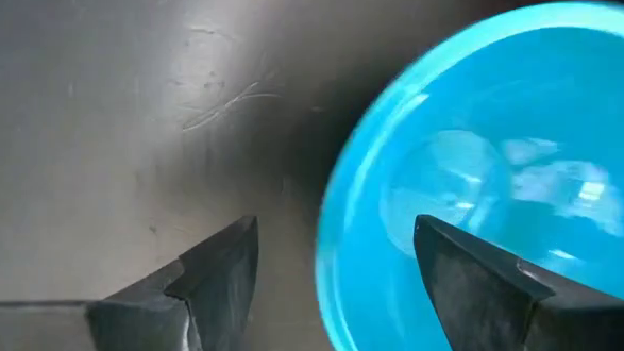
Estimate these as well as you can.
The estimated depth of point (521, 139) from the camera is 0.145m.
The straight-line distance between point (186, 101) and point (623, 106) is 0.164m.
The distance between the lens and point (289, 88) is 0.138m.
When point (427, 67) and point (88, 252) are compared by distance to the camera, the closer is point (427, 67).
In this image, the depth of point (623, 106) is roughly 0.129m.
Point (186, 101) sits 0.131m from the camera.
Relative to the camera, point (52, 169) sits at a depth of 0.126m.
